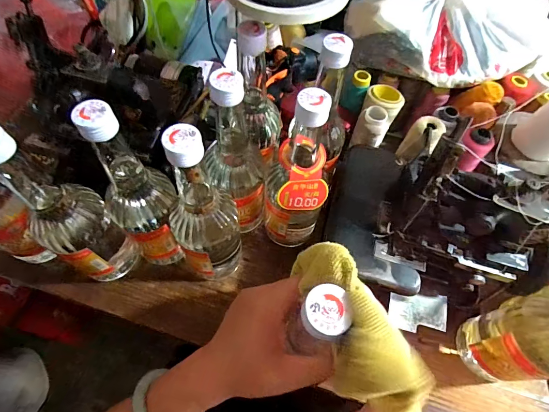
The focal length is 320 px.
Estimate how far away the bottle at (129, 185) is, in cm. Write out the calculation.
Endpoints: (99, 99), (168, 265)
Actual size ≈ 19.5 cm
Apparent size = √((168 - 99)² + (265 - 99)²) = 180 px
Distance = focal length · actual size / apparent size = 320 · 19.5 / 180 = 34.7 cm
